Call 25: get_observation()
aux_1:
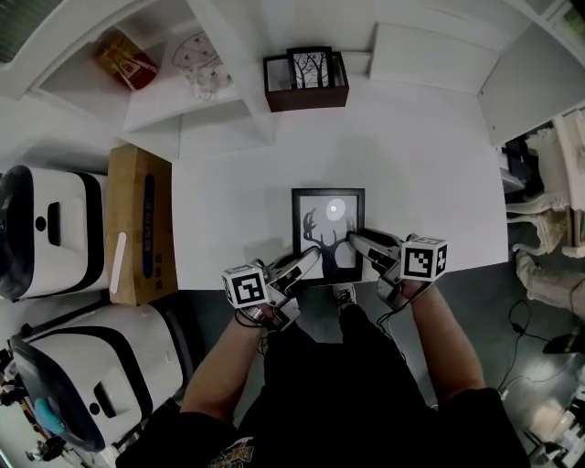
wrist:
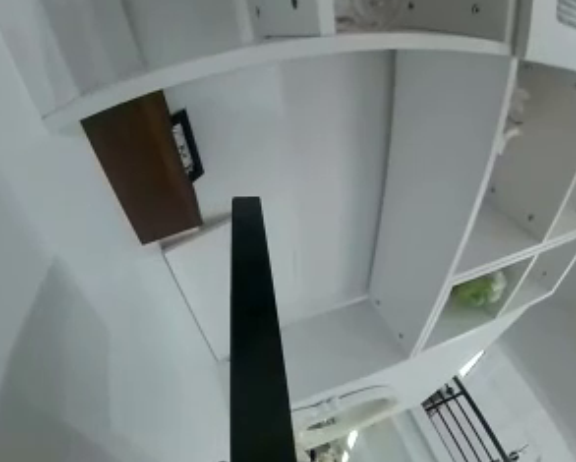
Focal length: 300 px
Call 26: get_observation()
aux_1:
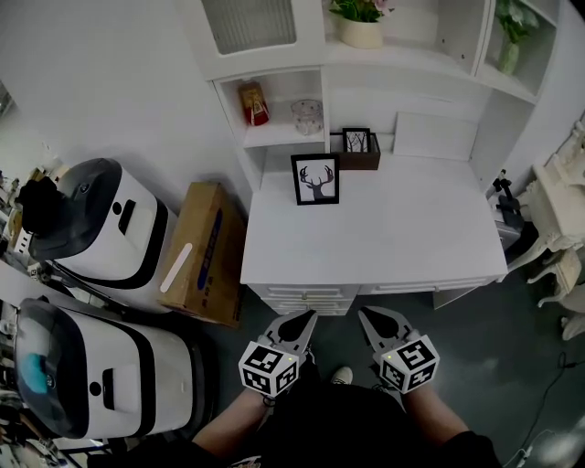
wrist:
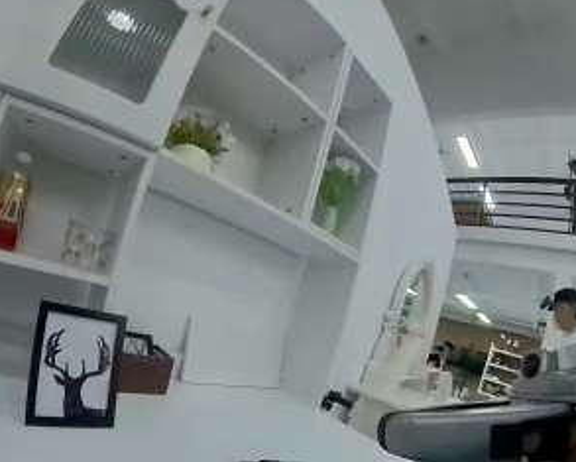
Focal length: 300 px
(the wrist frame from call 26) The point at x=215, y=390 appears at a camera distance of 76.1 cm.
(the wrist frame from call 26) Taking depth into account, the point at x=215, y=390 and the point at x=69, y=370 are 49.0 cm apart.
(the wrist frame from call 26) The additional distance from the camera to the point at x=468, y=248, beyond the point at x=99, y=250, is 343.6 cm.
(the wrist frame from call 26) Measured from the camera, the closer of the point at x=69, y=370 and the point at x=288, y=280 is the point at x=69, y=370.
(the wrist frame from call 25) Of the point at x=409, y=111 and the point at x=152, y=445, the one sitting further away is the point at x=409, y=111.
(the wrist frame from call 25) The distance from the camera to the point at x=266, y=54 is 24.9 cm.
